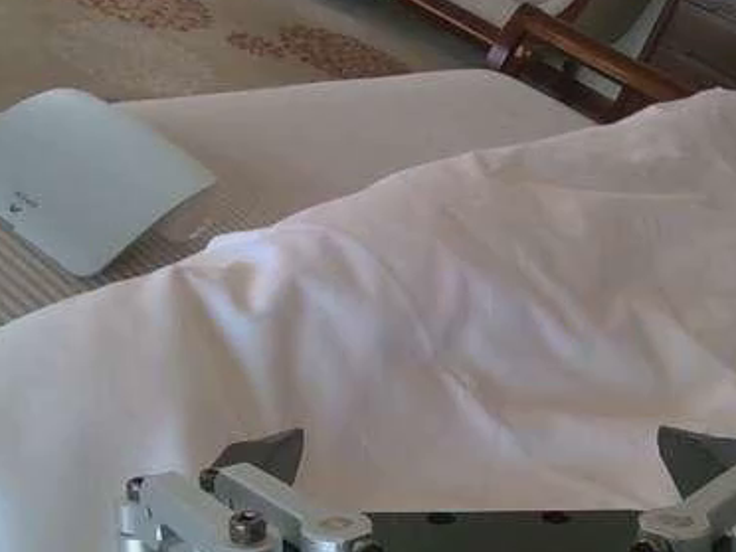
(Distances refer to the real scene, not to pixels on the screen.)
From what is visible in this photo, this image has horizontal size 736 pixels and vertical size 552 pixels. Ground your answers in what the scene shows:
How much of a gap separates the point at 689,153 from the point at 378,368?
2.102 ft

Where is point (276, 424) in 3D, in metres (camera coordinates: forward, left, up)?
(0.317, 0.036, -0.059)

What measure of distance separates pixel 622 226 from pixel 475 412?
0.289 m

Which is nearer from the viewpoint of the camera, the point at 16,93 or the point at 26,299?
the point at 26,299

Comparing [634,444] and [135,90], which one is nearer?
[634,444]

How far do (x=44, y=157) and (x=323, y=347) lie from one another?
1.447ft

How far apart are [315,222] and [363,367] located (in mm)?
91

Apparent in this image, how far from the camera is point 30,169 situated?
67.7 cm

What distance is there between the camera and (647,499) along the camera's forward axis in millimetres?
360

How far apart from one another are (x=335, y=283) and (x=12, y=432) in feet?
0.525

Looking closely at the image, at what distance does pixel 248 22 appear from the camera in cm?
272.9

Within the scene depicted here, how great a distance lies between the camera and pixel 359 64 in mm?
2769

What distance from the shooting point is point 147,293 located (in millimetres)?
324

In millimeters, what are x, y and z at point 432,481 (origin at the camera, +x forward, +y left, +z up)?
(343, -29, -90)

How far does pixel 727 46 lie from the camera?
2.699 meters

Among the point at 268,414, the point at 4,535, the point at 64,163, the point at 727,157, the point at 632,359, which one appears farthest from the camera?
the point at 727,157

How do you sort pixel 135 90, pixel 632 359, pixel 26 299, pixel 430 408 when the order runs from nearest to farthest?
1. pixel 430 408
2. pixel 632 359
3. pixel 26 299
4. pixel 135 90

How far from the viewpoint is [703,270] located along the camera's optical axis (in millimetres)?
624

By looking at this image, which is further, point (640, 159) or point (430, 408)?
point (640, 159)

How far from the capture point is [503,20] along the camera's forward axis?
2875 mm

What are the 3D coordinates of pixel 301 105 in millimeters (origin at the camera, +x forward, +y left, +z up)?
(1089, 90, 235)

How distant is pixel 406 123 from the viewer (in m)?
1.181

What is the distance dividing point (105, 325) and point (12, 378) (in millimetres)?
43
